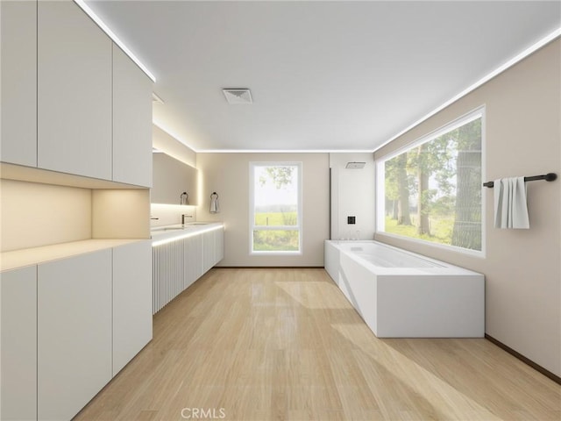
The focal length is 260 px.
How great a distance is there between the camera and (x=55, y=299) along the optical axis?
1347 mm

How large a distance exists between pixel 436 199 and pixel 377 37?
95.7 inches

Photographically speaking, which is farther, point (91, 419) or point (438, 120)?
point (438, 120)

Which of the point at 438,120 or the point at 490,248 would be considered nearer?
the point at 490,248

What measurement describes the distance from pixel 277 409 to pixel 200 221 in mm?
4290

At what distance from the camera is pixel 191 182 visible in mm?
5039

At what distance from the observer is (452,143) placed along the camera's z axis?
316cm

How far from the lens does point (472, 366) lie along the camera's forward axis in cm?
206

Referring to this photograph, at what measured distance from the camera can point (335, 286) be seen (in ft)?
13.9

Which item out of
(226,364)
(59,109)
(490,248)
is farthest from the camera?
(490,248)

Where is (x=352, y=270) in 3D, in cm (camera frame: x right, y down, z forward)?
(92, 76, 334)

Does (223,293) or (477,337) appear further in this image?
(223,293)

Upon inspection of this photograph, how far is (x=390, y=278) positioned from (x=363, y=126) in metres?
2.36

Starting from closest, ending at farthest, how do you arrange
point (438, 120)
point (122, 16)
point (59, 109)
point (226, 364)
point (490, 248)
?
1. point (59, 109)
2. point (122, 16)
3. point (226, 364)
4. point (490, 248)
5. point (438, 120)

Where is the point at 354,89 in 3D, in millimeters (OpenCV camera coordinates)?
(755, -1237, 2674)

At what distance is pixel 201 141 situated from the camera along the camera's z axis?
4.68 metres

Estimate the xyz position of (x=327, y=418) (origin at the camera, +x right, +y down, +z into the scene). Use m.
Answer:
(0.27, 1.21, 1.53)

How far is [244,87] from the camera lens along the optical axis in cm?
262

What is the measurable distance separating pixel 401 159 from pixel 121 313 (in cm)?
458

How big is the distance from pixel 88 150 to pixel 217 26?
3.83 ft

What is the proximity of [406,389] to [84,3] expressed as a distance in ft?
10.5

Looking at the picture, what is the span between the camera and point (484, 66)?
227 cm

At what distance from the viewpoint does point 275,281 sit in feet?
14.8
